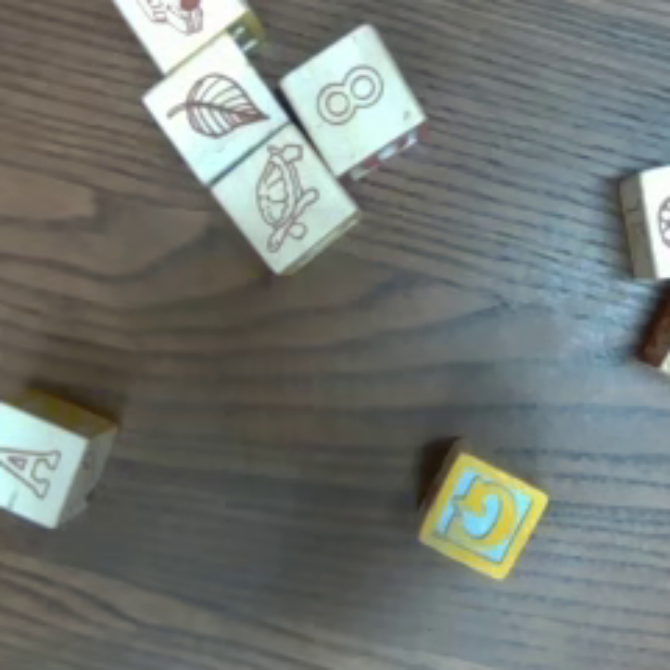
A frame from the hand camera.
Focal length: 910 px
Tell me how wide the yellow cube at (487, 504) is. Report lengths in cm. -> around 3.2 cm
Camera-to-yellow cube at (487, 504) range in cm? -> around 26.5 cm
